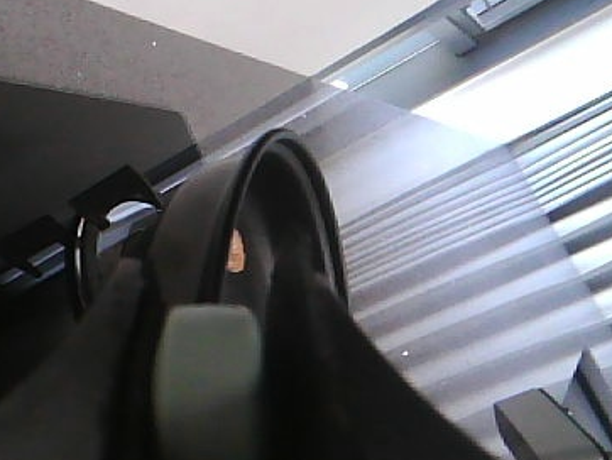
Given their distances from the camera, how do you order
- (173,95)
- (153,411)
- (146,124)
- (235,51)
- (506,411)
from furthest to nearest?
(235,51), (173,95), (146,124), (506,411), (153,411)

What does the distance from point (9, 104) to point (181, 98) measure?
25.8cm

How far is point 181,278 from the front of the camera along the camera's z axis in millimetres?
147

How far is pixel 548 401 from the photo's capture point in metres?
0.399

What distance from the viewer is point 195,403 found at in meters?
0.097

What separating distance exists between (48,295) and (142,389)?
0.389m

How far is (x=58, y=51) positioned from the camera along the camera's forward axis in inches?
23.68

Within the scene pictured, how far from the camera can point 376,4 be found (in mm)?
1011

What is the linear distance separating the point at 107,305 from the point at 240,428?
0.025 m

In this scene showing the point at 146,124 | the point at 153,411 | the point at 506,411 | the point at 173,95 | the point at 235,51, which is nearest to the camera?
the point at 153,411

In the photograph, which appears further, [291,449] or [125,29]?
[125,29]

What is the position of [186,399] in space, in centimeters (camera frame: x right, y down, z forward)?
(-1.4, 1.9, 9.7)

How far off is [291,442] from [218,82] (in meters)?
0.792

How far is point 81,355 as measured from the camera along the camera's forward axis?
3.69 inches

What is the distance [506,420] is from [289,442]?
31.2 centimetres

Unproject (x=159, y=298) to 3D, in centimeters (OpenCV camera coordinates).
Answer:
(-2.1, 1.0, 12.0)

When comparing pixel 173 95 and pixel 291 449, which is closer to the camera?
pixel 291 449

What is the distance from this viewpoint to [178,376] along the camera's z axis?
9.8 cm

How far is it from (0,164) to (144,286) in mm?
403

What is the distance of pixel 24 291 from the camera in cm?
44.5

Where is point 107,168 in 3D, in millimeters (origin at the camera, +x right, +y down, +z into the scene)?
(-144, -44, 591)

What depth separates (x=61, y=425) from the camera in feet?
0.251

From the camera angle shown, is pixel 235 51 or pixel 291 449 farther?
pixel 235 51
